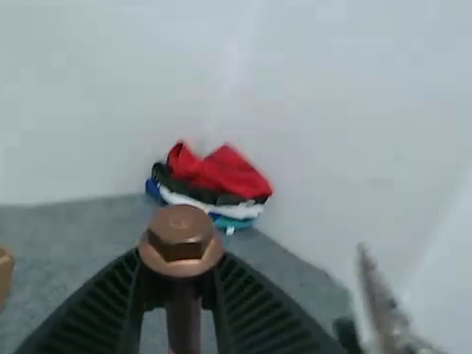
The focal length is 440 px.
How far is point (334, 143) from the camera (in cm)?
72.3
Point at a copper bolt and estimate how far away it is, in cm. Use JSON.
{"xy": [179, 248], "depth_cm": 11.3}
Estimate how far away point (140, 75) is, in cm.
67.0
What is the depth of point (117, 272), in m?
0.112
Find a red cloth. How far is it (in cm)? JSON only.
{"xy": [224, 172], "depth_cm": 79.7}
